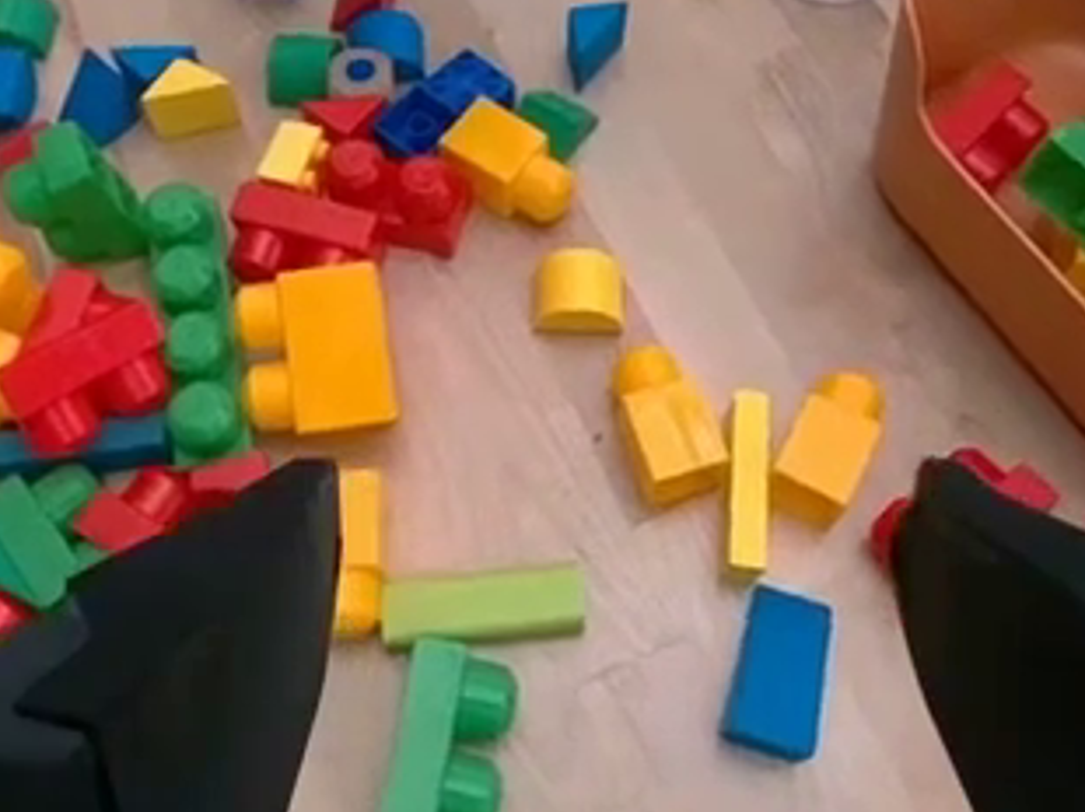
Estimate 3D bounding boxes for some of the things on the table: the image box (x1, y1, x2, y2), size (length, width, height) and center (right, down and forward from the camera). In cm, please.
1. blue toy block: [721, 584, 833, 763], [5.9, 3.2, 2.3], [8.6, 9.7, 42.5] cm
2. blue toy block: [567, 0, 630, 91], [3.3, 2.5, 3.2], [2.6, -16.6, 52.9] cm

